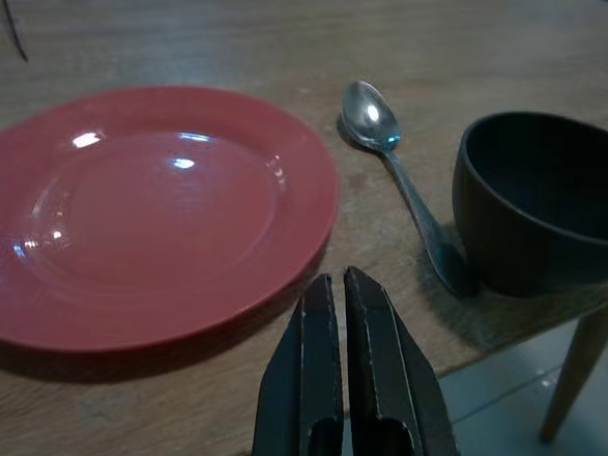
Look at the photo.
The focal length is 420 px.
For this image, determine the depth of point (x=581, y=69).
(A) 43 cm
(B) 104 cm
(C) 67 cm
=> A
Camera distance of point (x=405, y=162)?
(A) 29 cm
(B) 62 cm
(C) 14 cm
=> A
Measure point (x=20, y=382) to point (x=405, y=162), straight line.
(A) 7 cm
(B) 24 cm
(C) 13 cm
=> B
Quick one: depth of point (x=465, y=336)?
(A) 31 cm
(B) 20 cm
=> B
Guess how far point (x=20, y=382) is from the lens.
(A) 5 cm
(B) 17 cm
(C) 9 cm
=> B
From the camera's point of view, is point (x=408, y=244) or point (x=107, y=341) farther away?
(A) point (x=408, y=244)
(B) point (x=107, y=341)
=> A
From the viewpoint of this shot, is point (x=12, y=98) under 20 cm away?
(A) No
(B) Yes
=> A
